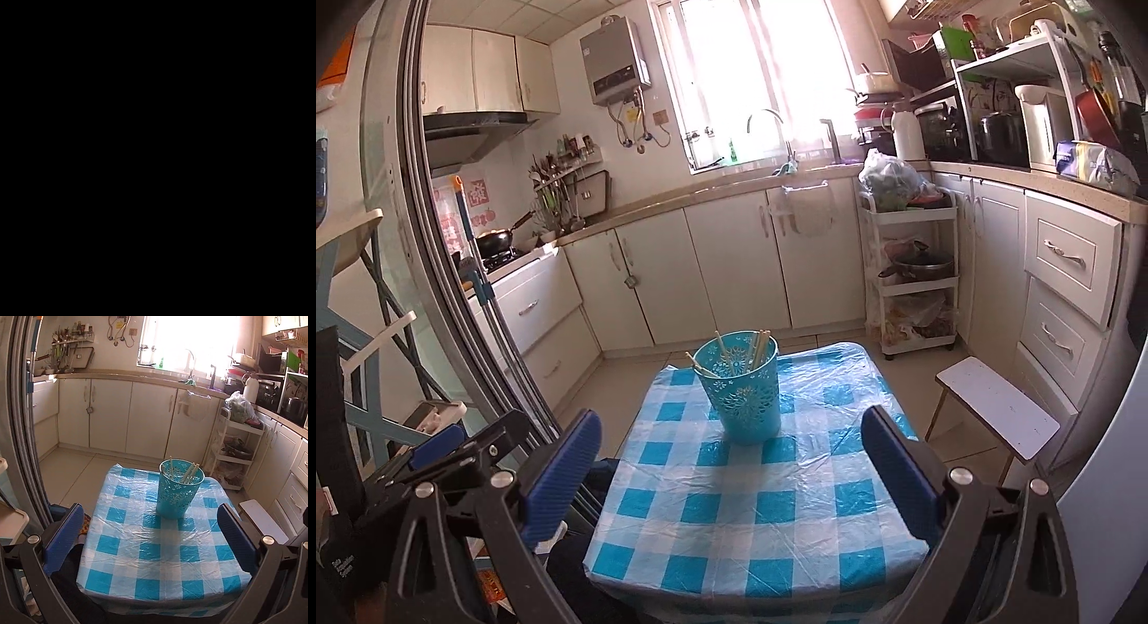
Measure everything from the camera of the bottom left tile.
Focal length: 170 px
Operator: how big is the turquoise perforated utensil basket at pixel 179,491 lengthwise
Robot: 191 mm
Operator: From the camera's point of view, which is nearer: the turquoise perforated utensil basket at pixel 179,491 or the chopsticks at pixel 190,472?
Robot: The turquoise perforated utensil basket
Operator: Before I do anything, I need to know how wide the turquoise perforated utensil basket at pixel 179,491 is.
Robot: 114 mm
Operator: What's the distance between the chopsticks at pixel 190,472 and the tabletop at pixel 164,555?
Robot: 261 mm
